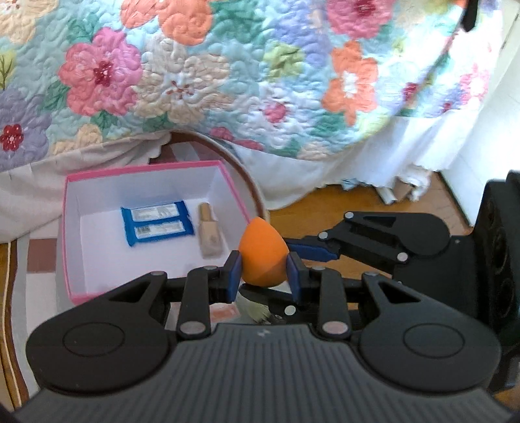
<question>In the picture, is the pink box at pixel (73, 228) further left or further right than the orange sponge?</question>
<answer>left</answer>
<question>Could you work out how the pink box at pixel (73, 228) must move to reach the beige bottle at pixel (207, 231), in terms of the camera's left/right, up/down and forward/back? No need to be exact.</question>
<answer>20 cm to the right, 1 cm down, 12 cm forward</answer>
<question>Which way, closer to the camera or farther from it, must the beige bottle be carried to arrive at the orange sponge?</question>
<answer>closer</answer>
